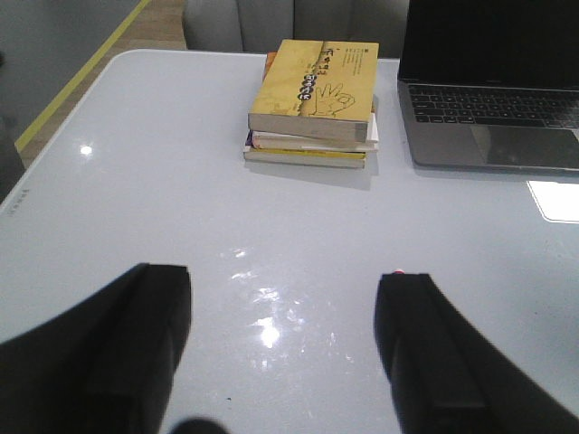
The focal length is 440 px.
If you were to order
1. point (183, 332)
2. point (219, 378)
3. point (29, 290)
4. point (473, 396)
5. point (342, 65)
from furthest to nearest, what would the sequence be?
point (342, 65) > point (29, 290) > point (219, 378) > point (183, 332) > point (473, 396)

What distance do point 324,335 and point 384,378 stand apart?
0.059 m

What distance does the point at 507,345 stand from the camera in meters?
0.384

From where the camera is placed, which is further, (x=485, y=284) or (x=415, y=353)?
(x=485, y=284)

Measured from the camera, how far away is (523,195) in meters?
0.523

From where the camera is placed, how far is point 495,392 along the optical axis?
0.234 ft

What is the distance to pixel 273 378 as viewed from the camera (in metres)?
0.361

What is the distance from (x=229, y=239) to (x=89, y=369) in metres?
0.396

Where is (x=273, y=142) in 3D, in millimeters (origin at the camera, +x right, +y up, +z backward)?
(-21, 68, -551)

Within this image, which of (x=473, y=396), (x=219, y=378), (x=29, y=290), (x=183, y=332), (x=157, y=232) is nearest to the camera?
(x=473, y=396)

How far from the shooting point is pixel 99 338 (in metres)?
0.080

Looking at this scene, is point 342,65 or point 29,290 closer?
point 29,290

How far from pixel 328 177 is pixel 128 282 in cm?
45.7

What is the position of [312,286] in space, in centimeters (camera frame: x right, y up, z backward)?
(2.1, -8.6, -42.7)

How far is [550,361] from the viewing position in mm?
374

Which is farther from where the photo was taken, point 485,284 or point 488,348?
point 485,284

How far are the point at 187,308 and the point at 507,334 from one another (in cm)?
36.9

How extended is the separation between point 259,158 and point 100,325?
48.5 cm

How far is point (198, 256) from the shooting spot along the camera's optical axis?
0.453 meters

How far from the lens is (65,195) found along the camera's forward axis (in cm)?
51.6

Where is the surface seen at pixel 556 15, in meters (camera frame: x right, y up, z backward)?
(0.380, 0.258, -0.637)

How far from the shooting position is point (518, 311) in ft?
1.341

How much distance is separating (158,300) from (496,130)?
23.85 inches
